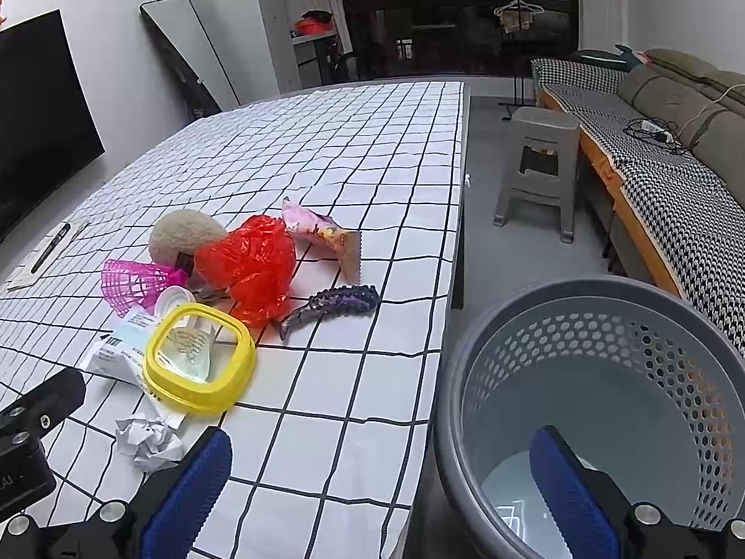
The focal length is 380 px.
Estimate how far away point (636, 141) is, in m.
1.22
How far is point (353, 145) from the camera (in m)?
0.50
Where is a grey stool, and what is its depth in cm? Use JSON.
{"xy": [539, 160], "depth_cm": 139.7}
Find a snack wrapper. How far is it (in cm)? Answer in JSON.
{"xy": [327, 234], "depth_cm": 26.9}
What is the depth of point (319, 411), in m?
0.21
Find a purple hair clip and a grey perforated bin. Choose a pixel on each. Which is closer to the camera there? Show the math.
Purple hair clip: pixel (333, 303), depth ≈ 25.5 cm
Grey perforated bin: pixel (608, 408), depth ≈ 36.1 cm
Compare the depths: 25.5 < 36.1
Closer to the camera: purple hair clip
